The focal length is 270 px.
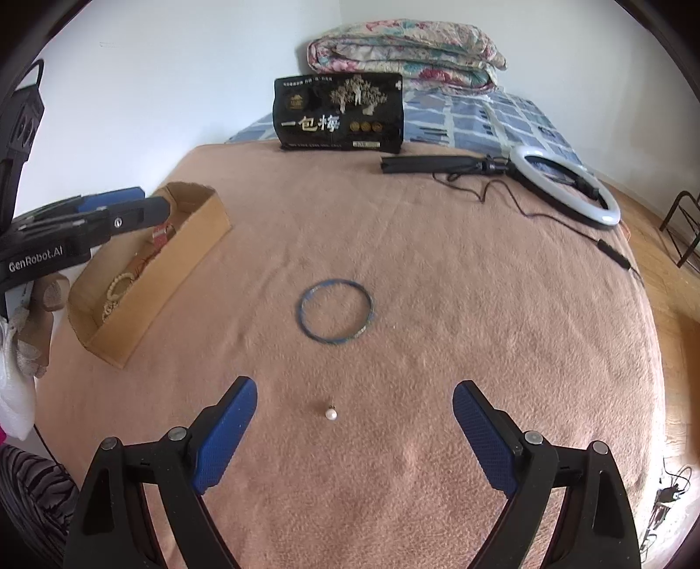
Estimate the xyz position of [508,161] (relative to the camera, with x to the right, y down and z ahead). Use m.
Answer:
(0.277, -0.252, 0.370)

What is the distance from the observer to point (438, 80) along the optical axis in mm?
705

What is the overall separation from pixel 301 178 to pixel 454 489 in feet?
1.46

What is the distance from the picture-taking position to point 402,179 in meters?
0.37

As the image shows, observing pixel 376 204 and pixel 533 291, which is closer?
pixel 533 291

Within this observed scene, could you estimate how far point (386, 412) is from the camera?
19.8 centimetres

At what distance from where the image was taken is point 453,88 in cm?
71.4

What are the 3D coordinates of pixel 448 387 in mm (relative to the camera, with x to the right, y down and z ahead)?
(79, 68, 202)

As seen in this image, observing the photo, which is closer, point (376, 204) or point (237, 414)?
point (237, 414)

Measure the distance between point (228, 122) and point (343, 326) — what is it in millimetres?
760

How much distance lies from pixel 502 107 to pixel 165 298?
1.16m

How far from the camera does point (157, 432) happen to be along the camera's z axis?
0.638ft

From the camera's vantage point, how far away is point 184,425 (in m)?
0.20

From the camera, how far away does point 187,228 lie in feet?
0.88

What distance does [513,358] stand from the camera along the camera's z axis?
208mm

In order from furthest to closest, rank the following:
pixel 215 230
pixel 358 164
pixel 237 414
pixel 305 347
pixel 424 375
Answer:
pixel 358 164 > pixel 215 230 > pixel 305 347 > pixel 424 375 > pixel 237 414

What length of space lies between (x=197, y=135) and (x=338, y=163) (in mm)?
462

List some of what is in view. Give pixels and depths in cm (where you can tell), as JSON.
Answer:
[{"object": "pearl", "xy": [331, 412], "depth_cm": 19.8}, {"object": "cardboard box", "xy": [149, 280], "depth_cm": 24.1}, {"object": "bangle", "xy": [336, 312]}, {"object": "blanket", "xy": [481, 307], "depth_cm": 24.0}, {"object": "beaded bracelet", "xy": [118, 285]}]
